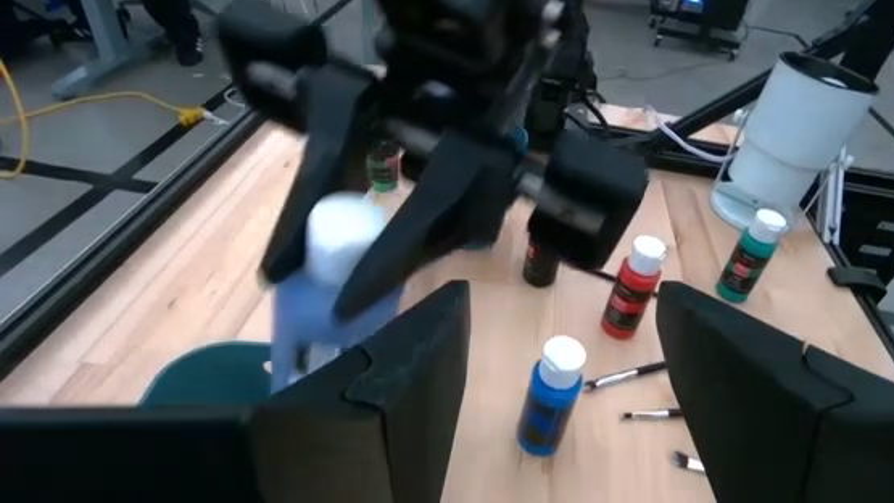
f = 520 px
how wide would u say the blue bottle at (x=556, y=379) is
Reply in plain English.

From the image, the width of the blue bottle at (x=556, y=379) is estimated at 3.1 cm.

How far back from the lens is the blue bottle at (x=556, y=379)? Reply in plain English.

The distance between the lens and the blue bottle at (x=556, y=379) is 32.4 cm.

